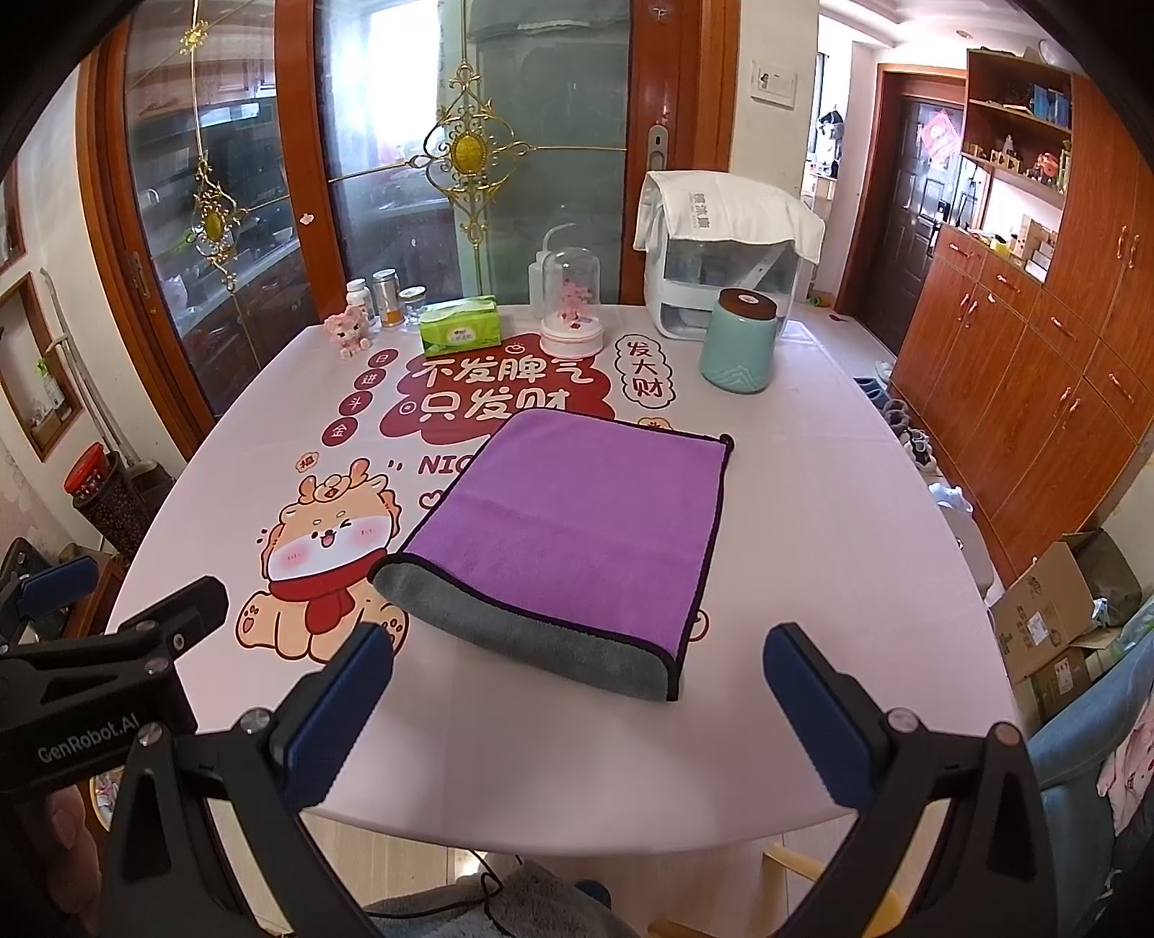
Prompt: Holding which one near the lens would let the robot see less of the scene, the cloth at [567, 552] or the green tissue box at [459, 324]?
Response: the cloth

Prompt: With a close-up lens at one fixed working distance, which of the green tissue box at [459, 324] or the cloth at [567, 552] would take less scanning to image completely?
Response: the green tissue box

